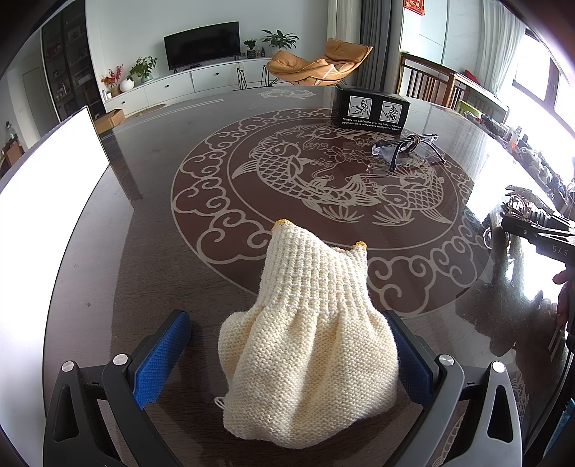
Is it the case that the surface at column 165, row 215 is closer to the camera than the cream knitted glove located at column 306, row 341? nope
Give the depth of the black printed box located at column 369, row 107 relative to the camera. (Unit: cm) 22.9
Would you say the surface at column 367, row 306 is behind the surface at column 316, row 95, depth-wise, from the camera's view? nope
Determine whether the surface at column 253, row 220 is located at a distance greater than 24 centimeters from the camera. nope
depth from camera for the surface at column 205, row 312
(Unit: cm) 11.8
Estimate the camera's range to the surface at column 163, row 421. (Unit: cm) 7.8
